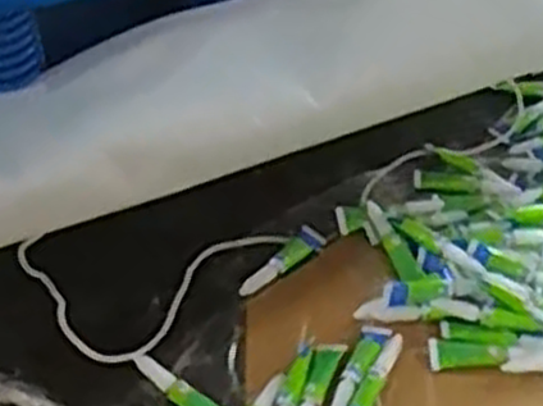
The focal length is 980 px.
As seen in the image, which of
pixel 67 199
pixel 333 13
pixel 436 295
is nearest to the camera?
pixel 67 199

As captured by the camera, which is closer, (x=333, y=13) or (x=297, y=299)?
(x=333, y=13)

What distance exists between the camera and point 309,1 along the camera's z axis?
586 millimetres

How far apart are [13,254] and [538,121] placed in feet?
1.44

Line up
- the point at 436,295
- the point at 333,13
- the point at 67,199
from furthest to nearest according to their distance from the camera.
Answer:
the point at 436,295 → the point at 333,13 → the point at 67,199

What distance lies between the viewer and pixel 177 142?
548 millimetres

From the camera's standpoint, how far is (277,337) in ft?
2.09

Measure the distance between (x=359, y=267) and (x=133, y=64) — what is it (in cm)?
22.9

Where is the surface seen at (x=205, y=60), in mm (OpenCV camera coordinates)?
(-38, -82, 561)

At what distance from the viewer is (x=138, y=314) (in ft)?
2.12

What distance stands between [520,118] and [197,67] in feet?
1.18

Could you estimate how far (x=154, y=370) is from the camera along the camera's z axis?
2.048 ft

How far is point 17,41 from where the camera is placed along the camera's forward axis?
1.804 ft

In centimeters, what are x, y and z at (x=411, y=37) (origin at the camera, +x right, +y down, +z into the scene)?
(8.8, -10.4, 61.2)

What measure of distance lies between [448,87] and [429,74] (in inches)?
1.12

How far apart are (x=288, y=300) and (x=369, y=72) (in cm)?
16.5

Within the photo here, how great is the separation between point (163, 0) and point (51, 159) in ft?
0.38

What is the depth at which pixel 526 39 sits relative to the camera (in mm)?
666

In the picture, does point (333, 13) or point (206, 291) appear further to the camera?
point (206, 291)

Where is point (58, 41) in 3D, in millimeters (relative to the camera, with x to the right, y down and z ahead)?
(-123, -93, 559)

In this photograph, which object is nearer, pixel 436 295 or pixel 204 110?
pixel 204 110

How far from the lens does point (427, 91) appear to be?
65.0 centimetres

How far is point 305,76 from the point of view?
1.921ft
